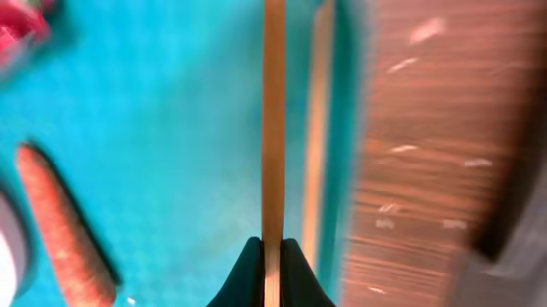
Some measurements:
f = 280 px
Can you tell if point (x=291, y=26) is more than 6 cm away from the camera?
yes
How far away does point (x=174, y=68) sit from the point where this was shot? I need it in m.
roughly 0.151 m
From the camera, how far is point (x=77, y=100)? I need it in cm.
roughly 16.4 cm
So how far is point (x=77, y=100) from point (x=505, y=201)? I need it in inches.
roughly 10.2 in
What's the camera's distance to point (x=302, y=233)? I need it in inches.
roughly 7.1 in
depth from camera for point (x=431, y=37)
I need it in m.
roughly 0.135 m
